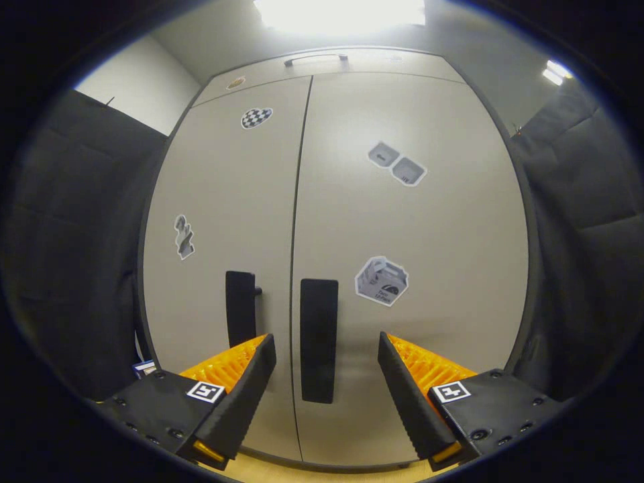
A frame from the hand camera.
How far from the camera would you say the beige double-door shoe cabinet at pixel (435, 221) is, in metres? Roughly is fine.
0.18 m.
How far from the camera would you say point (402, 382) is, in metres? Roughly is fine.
0.08 m.
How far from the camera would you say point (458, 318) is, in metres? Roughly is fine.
0.16 m.
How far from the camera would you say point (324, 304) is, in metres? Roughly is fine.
0.15 m.
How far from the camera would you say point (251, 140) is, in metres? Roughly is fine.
0.24 m.
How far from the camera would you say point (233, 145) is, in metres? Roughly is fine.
0.24 m.
